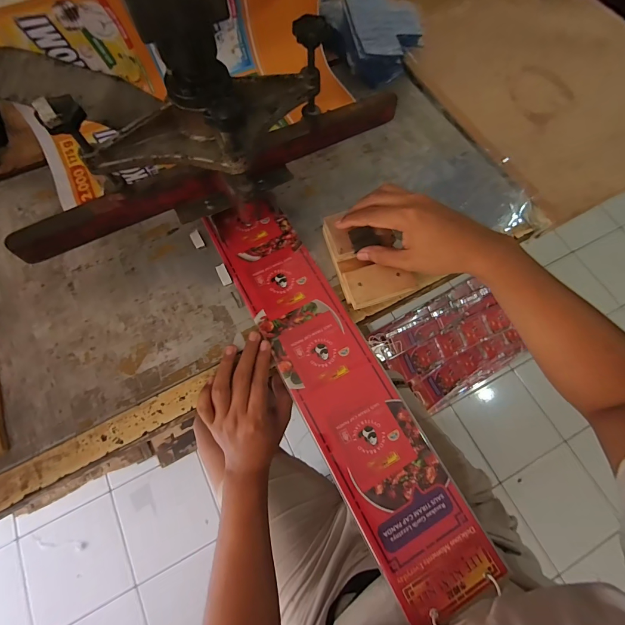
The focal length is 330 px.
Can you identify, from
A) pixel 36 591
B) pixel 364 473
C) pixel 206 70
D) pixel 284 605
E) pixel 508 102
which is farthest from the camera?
pixel 36 591

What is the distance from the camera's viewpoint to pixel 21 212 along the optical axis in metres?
0.479

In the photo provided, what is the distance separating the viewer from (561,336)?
1.198 ft

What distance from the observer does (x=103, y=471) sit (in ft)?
3.837

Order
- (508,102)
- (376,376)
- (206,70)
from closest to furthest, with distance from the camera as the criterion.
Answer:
1. (206,70)
2. (376,376)
3. (508,102)

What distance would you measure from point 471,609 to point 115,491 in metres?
1.232

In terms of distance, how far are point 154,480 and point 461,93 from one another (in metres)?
1.365

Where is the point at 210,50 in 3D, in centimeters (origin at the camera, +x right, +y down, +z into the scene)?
(-8.7, -22.4, 29.1)

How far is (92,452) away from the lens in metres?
0.358

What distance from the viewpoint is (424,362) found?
1237 mm

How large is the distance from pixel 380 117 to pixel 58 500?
1.497 meters

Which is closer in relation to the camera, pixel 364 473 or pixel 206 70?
pixel 206 70

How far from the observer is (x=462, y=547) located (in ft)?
1.057

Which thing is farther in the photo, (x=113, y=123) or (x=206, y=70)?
(x=113, y=123)

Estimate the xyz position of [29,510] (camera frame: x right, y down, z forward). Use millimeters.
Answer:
(-956, 672, 1122)

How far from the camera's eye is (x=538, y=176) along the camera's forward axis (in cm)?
51.3

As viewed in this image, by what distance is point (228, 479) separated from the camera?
1.334ft

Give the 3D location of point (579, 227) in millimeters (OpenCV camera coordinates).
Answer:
(1335, -421, 1649)

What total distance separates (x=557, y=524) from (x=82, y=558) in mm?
1579

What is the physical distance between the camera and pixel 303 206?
1.592ft

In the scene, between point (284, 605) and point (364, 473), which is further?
point (284, 605)

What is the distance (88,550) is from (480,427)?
4.660 feet

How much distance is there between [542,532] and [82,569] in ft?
5.105
